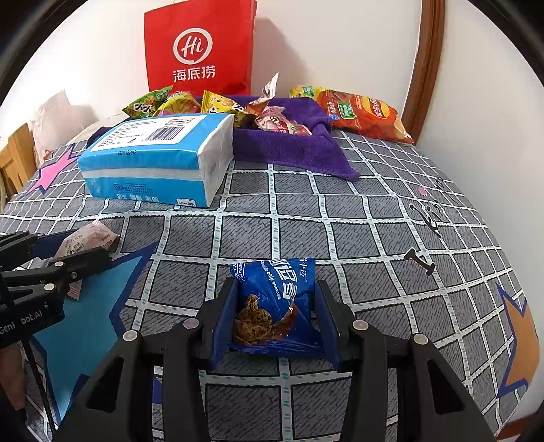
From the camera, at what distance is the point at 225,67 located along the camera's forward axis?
314 millimetres

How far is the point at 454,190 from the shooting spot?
0.26 metres

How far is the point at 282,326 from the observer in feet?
0.32

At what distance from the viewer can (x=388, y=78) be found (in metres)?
0.42

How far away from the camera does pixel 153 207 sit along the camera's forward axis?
165 millimetres

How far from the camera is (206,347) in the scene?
2.47 inches

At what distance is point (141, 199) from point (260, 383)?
0.592 feet

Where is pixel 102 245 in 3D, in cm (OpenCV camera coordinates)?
(-13.3, 1.1, 11.9)

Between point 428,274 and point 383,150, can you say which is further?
point 383,150

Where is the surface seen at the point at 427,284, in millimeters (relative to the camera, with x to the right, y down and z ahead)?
(118, 42, 129)

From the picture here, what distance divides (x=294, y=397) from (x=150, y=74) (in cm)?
55.6

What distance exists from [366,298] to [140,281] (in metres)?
0.15

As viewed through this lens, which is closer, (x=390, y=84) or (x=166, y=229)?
(x=166, y=229)

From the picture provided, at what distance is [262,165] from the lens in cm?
22.6

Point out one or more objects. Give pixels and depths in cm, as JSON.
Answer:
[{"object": "blue cookie packet", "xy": [275, 306], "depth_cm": 10.1}]

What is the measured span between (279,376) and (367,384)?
58mm

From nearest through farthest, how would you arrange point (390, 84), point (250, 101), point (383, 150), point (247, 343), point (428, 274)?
1. point (247, 343)
2. point (428, 274)
3. point (383, 150)
4. point (250, 101)
5. point (390, 84)

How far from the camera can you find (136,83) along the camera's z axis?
0.38m
